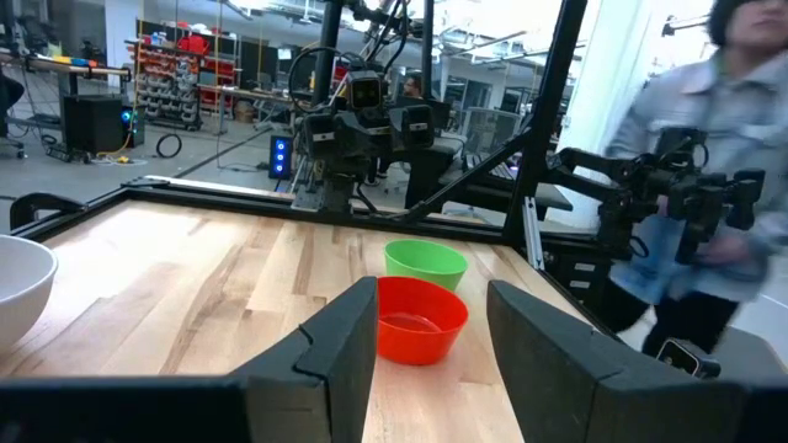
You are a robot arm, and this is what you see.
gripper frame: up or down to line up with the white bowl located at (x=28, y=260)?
down
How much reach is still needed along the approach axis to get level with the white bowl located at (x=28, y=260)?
190mm
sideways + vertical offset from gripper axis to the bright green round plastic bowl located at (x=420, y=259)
right by 19mm and down by 170mm
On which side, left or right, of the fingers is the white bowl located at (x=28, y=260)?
left
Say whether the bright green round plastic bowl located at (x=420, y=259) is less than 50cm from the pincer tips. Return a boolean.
true
